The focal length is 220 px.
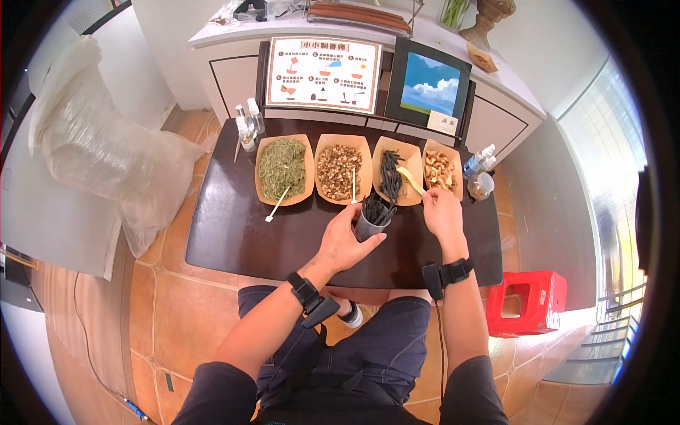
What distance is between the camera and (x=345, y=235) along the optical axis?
36.4cm

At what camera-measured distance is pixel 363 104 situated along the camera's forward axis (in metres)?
0.52

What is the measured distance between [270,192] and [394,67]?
0.45 meters

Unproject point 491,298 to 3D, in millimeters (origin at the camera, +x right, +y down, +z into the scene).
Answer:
(865, 399, 803)

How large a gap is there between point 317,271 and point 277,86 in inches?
18.65

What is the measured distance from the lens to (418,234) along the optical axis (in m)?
0.48

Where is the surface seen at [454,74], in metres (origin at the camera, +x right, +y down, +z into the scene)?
(0.373, -0.412, 0.421)

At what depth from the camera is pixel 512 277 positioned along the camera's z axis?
0.77 meters

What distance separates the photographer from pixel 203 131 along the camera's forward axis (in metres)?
1.13

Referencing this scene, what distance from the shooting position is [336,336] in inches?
31.78

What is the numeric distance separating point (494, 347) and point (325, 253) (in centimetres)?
124.1

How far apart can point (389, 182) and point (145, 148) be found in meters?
0.96

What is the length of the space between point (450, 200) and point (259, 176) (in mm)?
375

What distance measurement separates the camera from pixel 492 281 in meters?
0.40

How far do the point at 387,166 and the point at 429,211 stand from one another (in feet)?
0.55

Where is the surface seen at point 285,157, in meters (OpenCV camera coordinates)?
(-0.076, -0.131, 0.436)

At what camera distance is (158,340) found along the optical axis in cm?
79.6

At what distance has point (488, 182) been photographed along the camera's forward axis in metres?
0.42
